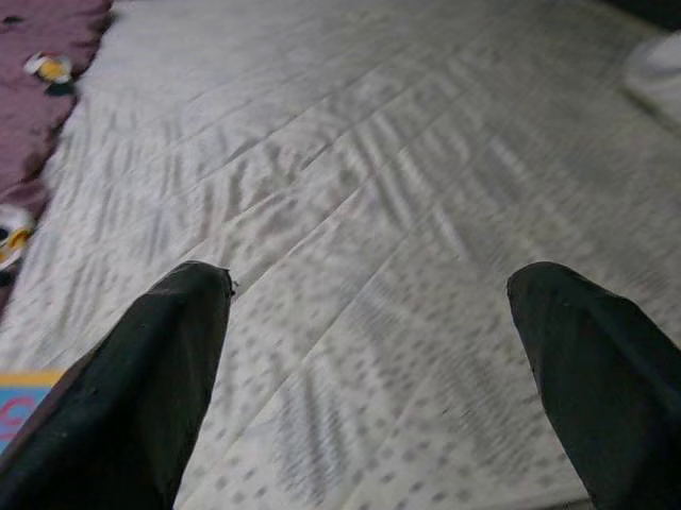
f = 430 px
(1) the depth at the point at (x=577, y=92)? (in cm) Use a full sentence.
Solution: The estimated depth of the point at (x=577, y=92) from the camera is 77.3 centimetres.
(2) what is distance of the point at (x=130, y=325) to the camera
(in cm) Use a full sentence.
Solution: The range from the camera to the point at (x=130, y=325) is 6.9 centimetres.
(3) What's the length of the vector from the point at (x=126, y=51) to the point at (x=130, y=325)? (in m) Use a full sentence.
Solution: As the crow flies, the point at (x=126, y=51) to the point at (x=130, y=325) is 1.033 metres.
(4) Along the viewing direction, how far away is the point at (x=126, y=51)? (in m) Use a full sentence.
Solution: From where the picture was taken, the point at (x=126, y=51) is about 0.910 metres away.
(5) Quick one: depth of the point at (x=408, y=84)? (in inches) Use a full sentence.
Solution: The point at (x=408, y=84) appears at a camera distance of 31.4 inches.
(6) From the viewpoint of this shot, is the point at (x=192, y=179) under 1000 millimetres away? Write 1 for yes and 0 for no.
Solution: 1
